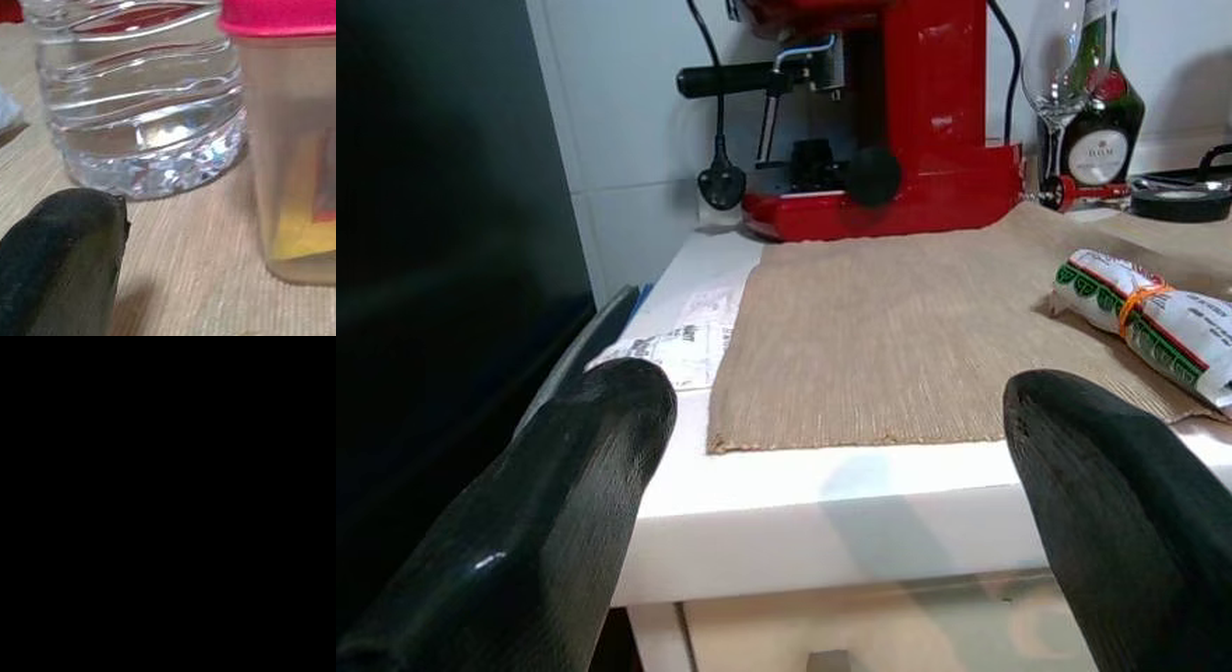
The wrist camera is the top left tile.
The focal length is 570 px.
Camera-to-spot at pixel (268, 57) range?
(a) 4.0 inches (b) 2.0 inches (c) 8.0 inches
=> (a)
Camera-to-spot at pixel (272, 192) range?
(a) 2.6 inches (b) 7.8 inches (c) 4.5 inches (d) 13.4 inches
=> (c)
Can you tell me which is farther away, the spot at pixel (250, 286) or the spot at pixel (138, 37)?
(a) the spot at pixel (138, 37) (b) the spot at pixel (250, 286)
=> (a)
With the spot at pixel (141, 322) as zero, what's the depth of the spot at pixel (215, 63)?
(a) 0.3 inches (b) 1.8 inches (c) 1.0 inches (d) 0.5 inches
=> (b)
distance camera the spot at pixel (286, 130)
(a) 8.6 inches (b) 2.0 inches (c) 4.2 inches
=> (c)
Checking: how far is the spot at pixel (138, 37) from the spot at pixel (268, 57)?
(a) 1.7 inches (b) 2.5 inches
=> (b)
